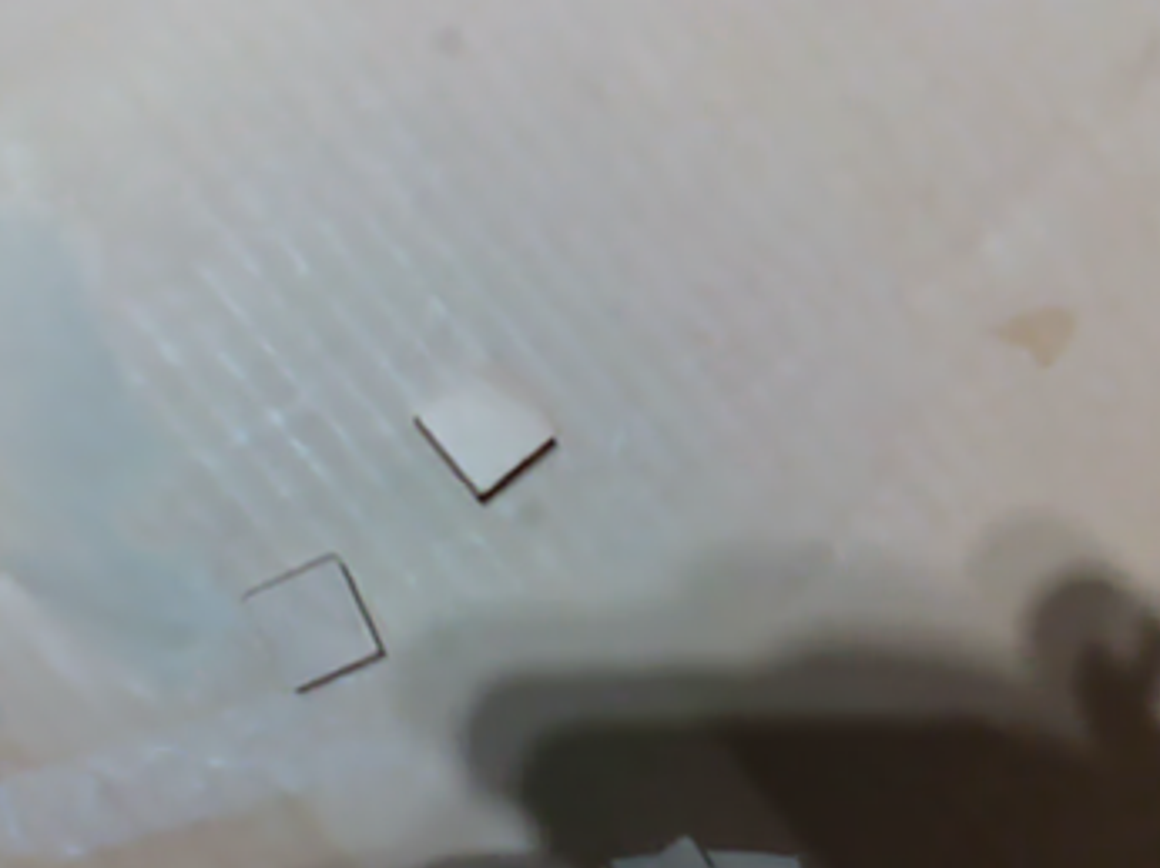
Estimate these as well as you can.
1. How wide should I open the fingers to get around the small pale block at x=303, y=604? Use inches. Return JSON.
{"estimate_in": 0.8}
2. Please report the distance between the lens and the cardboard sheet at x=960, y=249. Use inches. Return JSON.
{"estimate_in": 12.2}
